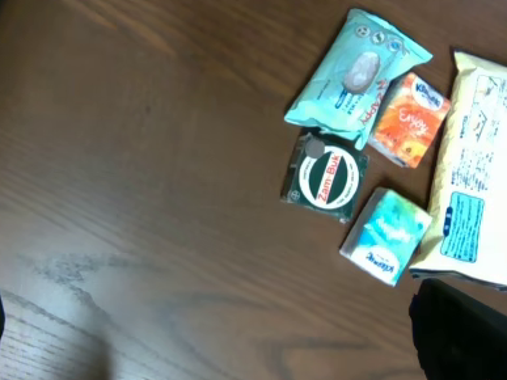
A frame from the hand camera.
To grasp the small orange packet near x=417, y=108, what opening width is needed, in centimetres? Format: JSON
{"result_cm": 5.3}

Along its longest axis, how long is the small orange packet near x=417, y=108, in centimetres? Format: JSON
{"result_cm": 7.4}

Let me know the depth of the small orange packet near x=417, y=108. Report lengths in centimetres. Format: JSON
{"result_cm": 38.1}

